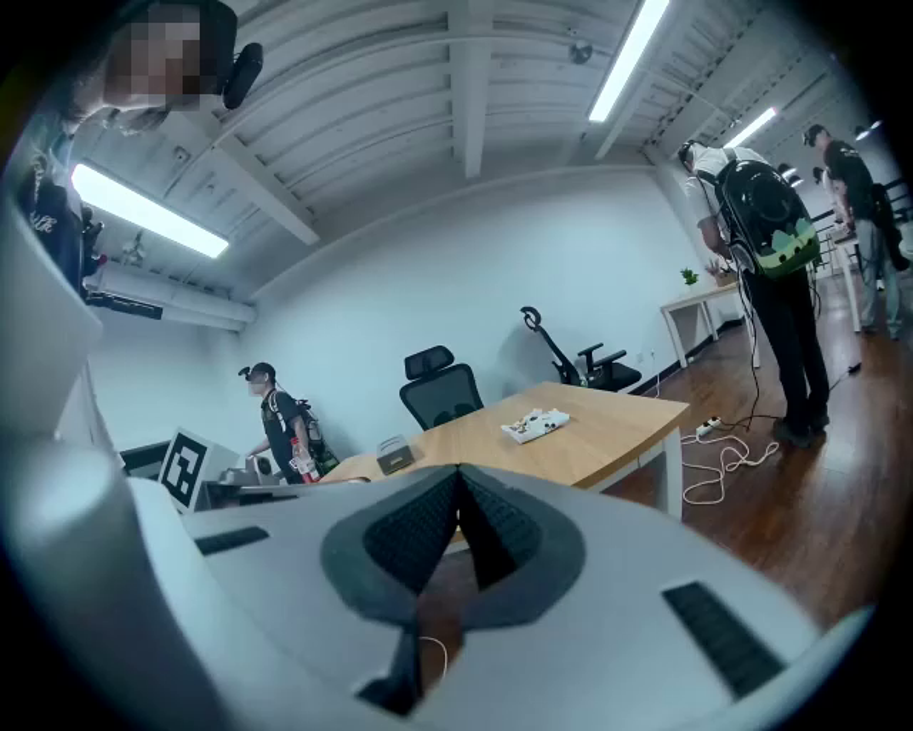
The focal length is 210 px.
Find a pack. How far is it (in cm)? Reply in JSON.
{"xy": [537, 423], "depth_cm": 53.2}
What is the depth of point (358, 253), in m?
1.917
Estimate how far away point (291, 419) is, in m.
1.262
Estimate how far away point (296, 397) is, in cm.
190.5
